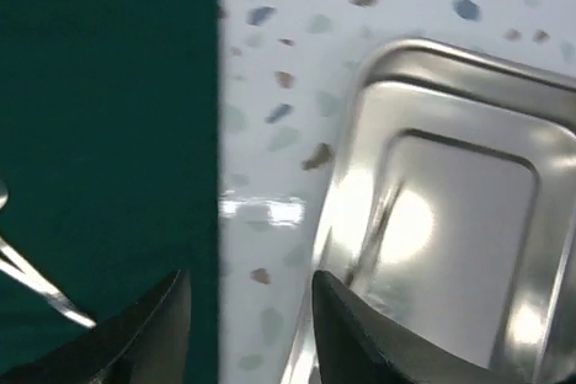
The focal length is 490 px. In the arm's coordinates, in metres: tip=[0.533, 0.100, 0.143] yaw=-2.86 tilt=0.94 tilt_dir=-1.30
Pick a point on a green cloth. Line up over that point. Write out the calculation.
Green cloth: pixel (38, 52)
Where the gripper would land: (249, 269)
Offset right in the picture ≈ -0.118 m
Offset up in the picture ≈ 0.121 m
Picture right, in the arm's axes = (cos(yaw), sin(yaw)) = (cos(-2.86), sin(-2.86)) = (-0.961, -0.278)
Picture up, in the arm's axes = (-sin(yaw), cos(yaw)) = (0.278, -0.961)
Move = offset right * picture right + offset up * picture up = -0.118 * (-0.961, -0.278) + 0.121 * (0.278, -0.961) = (0.147, -0.083) m
Target = tip + move = (0.533, 0.100) + (0.147, -0.083) = (0.680, 0.017) m
Distance to move = sqrt(0.147^2 + (-0.083)^2) = 0.169 m
Lined up to begin with (within 0.02 m)? 0.169 >= 0.02, so no
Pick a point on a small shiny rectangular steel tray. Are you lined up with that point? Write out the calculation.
Small shiny rectangular steel tray: pixel (481, 209)
Where the gripper would land: (249, 269)
Offset right in the picture ≈ 0.134 m
Offset up in the picture ≈ 0.034 m
Picture right, in the arm's axes = (cos(yaw), sin(yaw)) = (cos(-2.86), sin(-2.86)) = (-0.961, -0.278)
Picture up, in the arm's axes = (-sin(yaw), cos(yaw)) = (0.278, -0.961)
Move = offset right * picture right + offset up * picture up = 0.134 * (-0.961, -0.278) + 0.034 * (0.278, -0.961) = (-0.119, -0.070) m
Target = tip + move = (0.533, 0.100) + (-0.119, -0.070) = (0.414, 0.030) m
Distance to move = sqrt((-0.119)^2 + (-0.070)^2) = 0.138 m
Lined up (within 0.02 m)? 0.138 >= 0.02, so no
